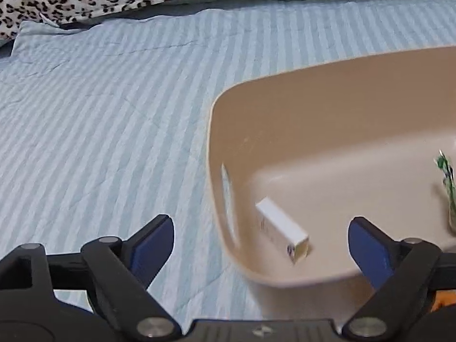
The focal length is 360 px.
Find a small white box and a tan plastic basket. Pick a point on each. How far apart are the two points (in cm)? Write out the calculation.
Small white box: at (280, 231), depth ≈ 30.2 cm
Tan plastic basket: at (359, 90), depth ≈ 34.9 cm
Offset in the image plane ≈ 15.0 cm
Depth offset = 34.9 - 30.2 = 4.7 cm
Total distance = √(offset in the image plane² + depth offset²) = √(15.0² + 4.7²) = 15.7 cm
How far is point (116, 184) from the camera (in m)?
0.384
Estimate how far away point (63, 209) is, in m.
0.359
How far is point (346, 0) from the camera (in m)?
0.728
